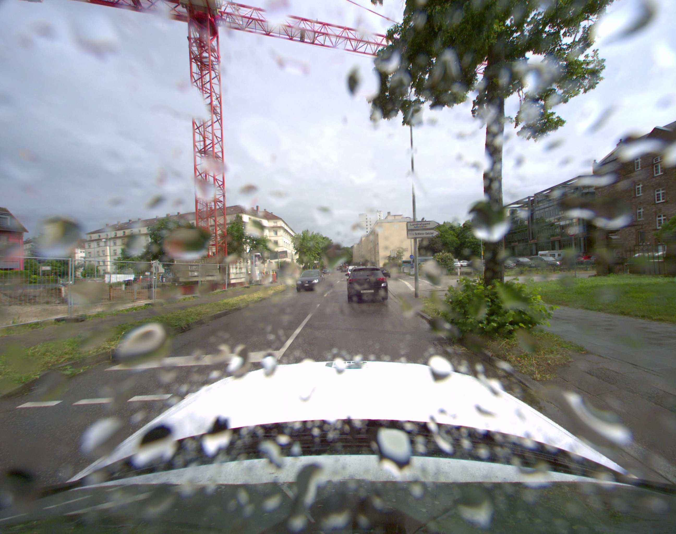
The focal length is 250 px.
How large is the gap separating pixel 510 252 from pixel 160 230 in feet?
271

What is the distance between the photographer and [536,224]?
2461 inches

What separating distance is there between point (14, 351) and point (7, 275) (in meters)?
47.7

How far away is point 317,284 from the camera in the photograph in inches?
712

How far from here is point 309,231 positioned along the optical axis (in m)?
63.4

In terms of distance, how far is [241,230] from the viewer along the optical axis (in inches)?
1316

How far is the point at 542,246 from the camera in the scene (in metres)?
60.2

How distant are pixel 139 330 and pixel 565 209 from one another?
7127cm

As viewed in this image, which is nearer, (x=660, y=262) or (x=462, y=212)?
(x=462, y=212)

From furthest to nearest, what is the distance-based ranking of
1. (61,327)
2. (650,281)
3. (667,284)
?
1. (650,281)
2. (667,284)
3. (61,327)

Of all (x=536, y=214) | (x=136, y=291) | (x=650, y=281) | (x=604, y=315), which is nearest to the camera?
(x=604, y=315)

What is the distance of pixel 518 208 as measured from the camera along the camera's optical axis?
72904 mm

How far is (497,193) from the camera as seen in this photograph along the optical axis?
500 cm

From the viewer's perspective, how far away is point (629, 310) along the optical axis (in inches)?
231

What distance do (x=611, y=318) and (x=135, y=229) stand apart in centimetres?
9948

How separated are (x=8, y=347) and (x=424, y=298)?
37.6ft

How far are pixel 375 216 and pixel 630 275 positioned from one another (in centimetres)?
1388

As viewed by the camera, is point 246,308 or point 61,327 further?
point 246,308

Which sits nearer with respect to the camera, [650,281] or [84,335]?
[84,335]

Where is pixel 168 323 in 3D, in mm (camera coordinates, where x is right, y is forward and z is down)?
(-4847, 7032, 1592)

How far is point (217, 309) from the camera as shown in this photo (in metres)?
9.62

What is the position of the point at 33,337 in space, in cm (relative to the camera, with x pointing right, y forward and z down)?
(-732, 598, 167)

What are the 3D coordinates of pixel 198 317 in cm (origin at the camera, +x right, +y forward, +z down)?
(-473, 829, 167)
